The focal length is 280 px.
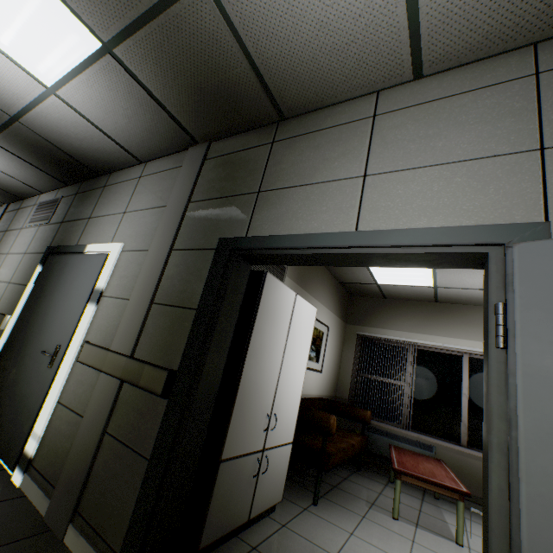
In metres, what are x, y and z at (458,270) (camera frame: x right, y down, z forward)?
(2.75, -0.08, 4.18)

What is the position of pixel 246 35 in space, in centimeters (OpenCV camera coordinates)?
(-19, -154, 176)

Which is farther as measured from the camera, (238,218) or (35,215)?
(35,215)

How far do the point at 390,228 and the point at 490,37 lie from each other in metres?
1.16

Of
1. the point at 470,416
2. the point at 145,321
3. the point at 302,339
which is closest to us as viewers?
the point at 145,321

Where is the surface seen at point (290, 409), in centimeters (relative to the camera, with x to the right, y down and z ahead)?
(15, 139, 289)

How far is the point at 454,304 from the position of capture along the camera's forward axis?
5.61 m

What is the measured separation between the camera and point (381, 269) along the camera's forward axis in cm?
476

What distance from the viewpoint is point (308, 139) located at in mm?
2096

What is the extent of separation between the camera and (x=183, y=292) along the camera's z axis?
2154mm

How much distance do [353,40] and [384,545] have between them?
4.13m

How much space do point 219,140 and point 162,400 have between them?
2347 mm

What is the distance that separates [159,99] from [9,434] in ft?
11.0

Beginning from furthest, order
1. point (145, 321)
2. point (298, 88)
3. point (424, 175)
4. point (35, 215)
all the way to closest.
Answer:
1. point (35, 215)
2. point (145, 321)
3. point (298, 88)
4. point (424, 175)

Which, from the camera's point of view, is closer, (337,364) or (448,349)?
(448,349)

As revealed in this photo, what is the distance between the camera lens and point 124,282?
2.61 meters

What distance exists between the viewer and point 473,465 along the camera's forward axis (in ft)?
15.2

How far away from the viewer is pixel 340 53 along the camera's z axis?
174 cm

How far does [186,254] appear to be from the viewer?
231 cm

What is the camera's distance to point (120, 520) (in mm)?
1673

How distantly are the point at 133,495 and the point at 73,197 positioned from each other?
4144 millimetres

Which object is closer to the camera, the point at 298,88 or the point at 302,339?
the point at 298,88

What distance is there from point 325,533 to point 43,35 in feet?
15.7
